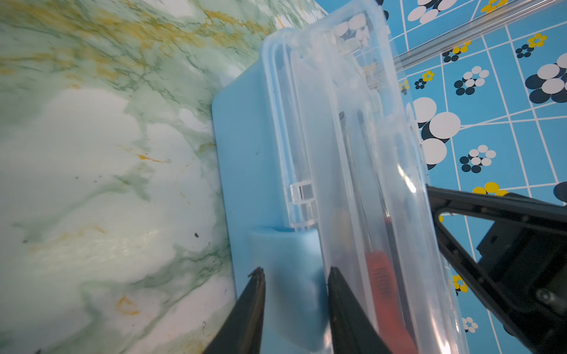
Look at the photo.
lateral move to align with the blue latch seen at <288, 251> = left 0.3 centimetres
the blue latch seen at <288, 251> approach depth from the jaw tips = 0.5 centimetres
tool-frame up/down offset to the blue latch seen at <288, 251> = up 1.2 centimetres
